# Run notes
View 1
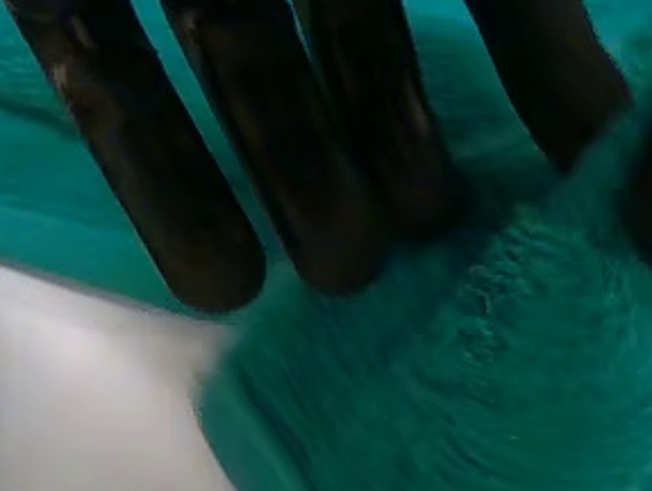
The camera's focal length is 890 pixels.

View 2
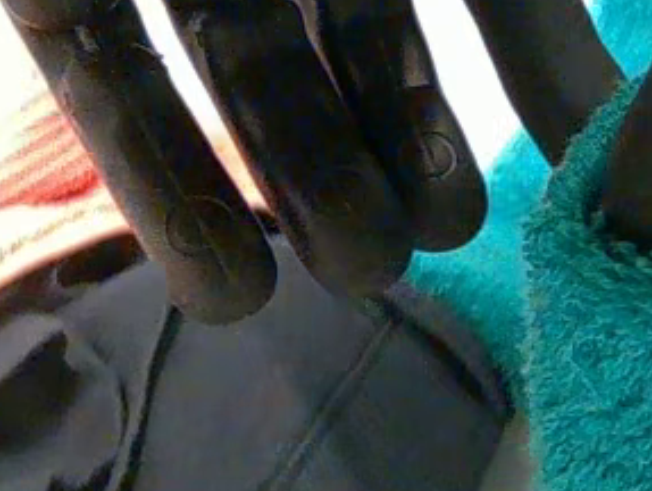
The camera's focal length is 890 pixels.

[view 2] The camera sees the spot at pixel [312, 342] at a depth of 19.7 cm.
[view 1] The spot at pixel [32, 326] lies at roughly 21.2 cm from the camera.
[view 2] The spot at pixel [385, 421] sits 18.7 cm from the camera.
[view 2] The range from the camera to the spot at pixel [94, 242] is 24.7 cm.
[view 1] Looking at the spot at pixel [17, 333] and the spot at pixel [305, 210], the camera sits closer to the spot at pixel [305, 210].
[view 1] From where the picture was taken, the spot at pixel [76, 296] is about 21.4 cm away.
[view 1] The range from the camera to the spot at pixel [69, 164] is 23.7 cm.
